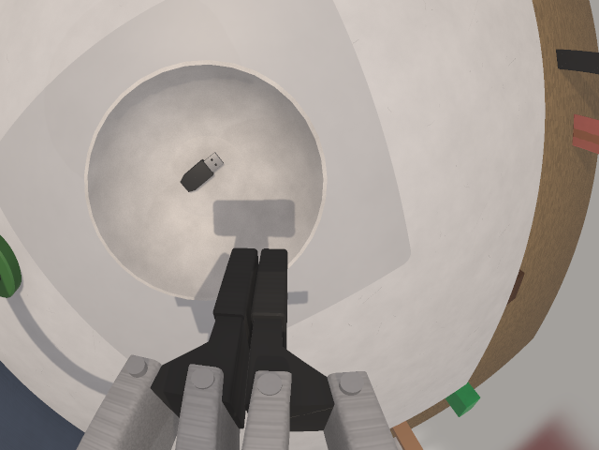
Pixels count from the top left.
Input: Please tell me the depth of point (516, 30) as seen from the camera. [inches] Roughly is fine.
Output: about 9in
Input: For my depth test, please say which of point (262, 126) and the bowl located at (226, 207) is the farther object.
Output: the bowl located at (226, 207)
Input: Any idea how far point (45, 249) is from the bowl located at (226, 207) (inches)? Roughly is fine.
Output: about 9in
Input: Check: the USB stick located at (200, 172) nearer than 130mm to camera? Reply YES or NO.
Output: NO
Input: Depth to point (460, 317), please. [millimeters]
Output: about 443mm
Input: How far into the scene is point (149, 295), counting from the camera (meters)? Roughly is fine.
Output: about 0.25m
